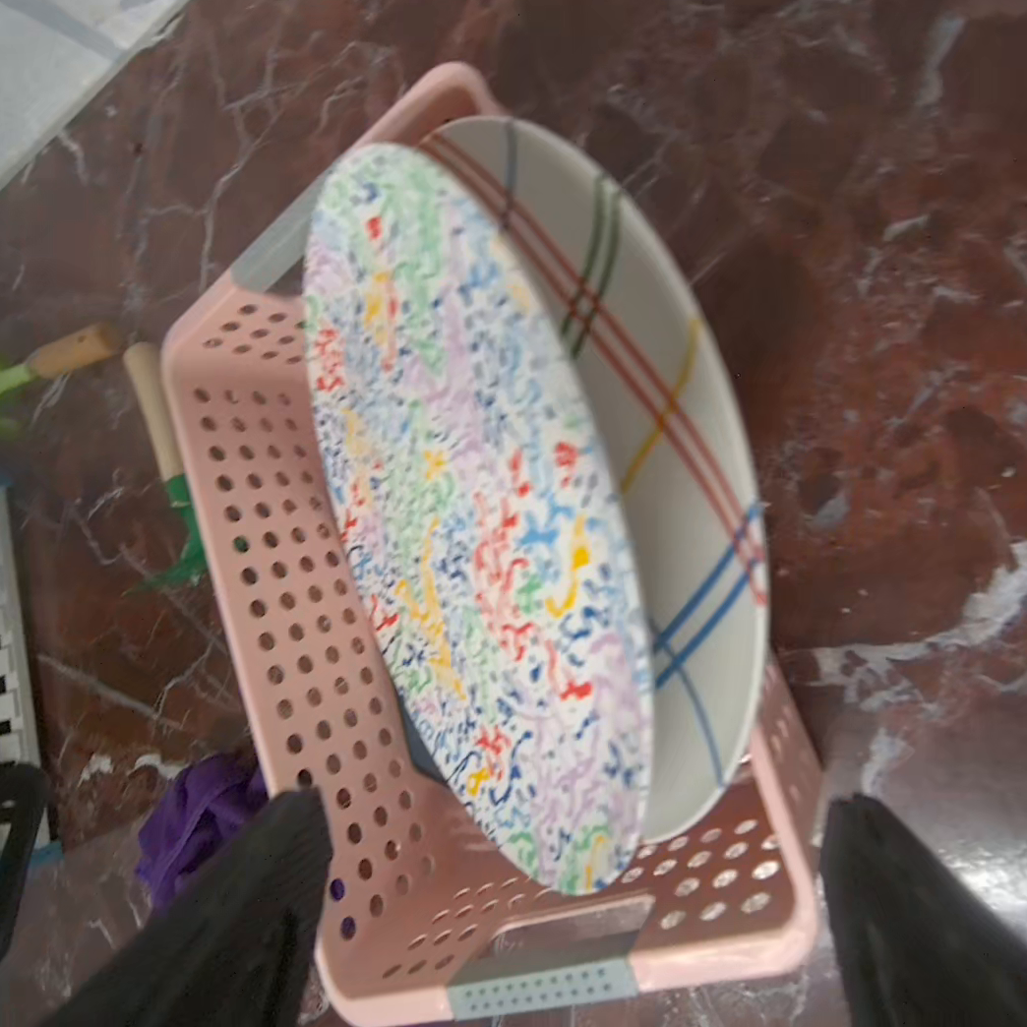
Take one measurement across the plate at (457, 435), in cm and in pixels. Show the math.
Actual size ≈ 23.0 cm
Edge pixels: (380, 145), (581, 893)
Size in pixels = √((581 − 380)² + (893 − 145)²) = 775 px
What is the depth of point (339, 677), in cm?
35.2
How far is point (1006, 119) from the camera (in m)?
0.228
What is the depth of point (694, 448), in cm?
17.1
